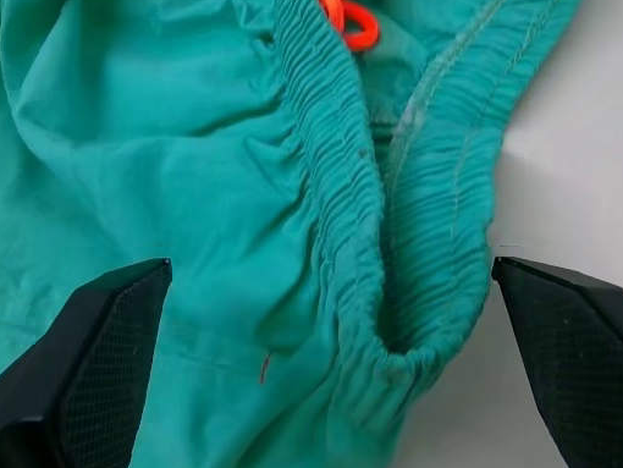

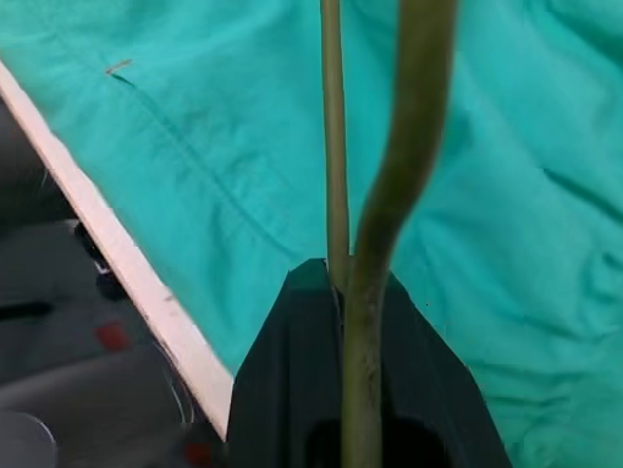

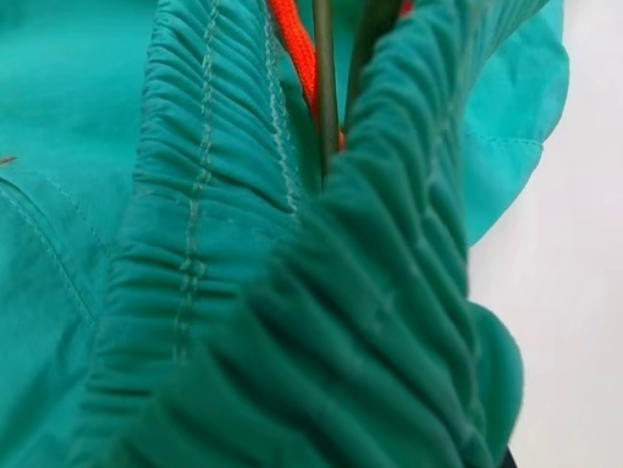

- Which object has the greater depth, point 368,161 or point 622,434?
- Point 622,434.
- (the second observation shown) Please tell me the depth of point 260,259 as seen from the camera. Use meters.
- 0.143 m.
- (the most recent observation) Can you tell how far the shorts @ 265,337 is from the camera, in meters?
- 0.065 m.
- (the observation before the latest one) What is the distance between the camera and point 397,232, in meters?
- 0.065 m.
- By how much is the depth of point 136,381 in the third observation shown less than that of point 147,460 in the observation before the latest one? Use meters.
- 0.252 m.
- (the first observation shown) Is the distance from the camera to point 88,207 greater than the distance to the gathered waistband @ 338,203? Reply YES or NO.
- YES.
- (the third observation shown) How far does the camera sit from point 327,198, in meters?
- 0.069 m.
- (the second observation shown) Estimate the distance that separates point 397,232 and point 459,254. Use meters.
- 0.078 m.
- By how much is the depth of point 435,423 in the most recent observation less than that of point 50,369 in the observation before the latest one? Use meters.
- 0.230 m.
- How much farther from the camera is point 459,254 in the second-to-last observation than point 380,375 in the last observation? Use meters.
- 0.071 m.
